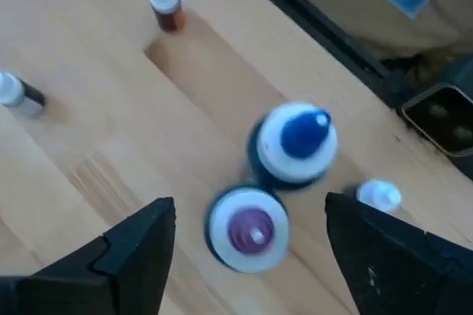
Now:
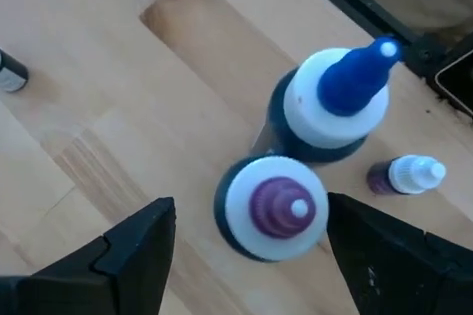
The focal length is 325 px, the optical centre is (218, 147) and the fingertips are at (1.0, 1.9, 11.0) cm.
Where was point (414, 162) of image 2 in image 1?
[376, 188]
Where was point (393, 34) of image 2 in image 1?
[369, 69]
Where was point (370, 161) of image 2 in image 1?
[342, 182]
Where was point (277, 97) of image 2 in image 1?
[252, 138]
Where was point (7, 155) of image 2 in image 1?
[25, 173]
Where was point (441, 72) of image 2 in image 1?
[407, 107]
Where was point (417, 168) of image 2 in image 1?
[378, 194]
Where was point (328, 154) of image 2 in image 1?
[291, 186]
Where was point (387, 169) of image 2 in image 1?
[355, 192]
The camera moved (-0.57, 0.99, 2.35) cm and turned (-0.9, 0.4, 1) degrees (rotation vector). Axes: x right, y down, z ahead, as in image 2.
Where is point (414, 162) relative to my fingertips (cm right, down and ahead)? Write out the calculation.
Same point in image 1: (376, 188)
Lens distortion: small
With the camera's turn undone = (376, 188) rotated by (0.9, -0.4, -1) degrees = (374, 180)
Parallax in x = 374 - 414 = -40 px
Pixels from centre = 374 - 218 = 156 px
Depth = (focal length × move right - pixels from centre × move ahead) / parallax = (325 × (-0.57) - 156 × 2.35) / (-40) = (-185.25 - 366.6) / (-40) = -551.85 / (-40) = 13.8 cm
Right of the camera = (x - centre x) × depth / focal length = (414 - 218) × 13.8 / 325 = 8.3 cm
Down from the camera = (y - centre y) × depth / focal length = (162 - 147) × 13.8 / 325 = 0.6 cm
From the fingertips = (right, down, depth) - fingertips = (8.3, 0.6, 13.8) - (1.0, 1.9, 11.0) = (7.3, -1.3, 2.8) cm
Would closing now pinch that exact spot? no
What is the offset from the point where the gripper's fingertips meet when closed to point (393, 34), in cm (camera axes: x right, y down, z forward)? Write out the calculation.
Same point in image 1: (369, 69)
Lens distortion: small
With the camera's turn undone = (369, 69) rotated by (0.9, -0.4, -1) degrees = (365, 61)
Parallax in x = 365 - 393 = -28 px
Pixels from centre = 365 - 218 = 147 px
Depth = (focal length × move right - pixels from centre × move ahead) / parallax = (325 × (-0.57) - 147 × 2.35) / (-28) = (-185.25 - 345.45) / (-28) = -530.7 / (-28) = 19.0 cm
Right of the camera = (x - centre x) × depth / focal length = (393 - 218) × 19.0 / 325 = 10.2 cm
Down from the camera = (y - centre y) × depth / focal length = (34 - 147) × 19.0 / 325 = -6.6 cm
From the fingertips = (right, down, depth) - fingertips = (10.2, -6.6, 19.0) - (1.0, 1.9, 11.0) = (9.2, -8.5, 8.0) cm
Would closing now pinch that exact spot? no
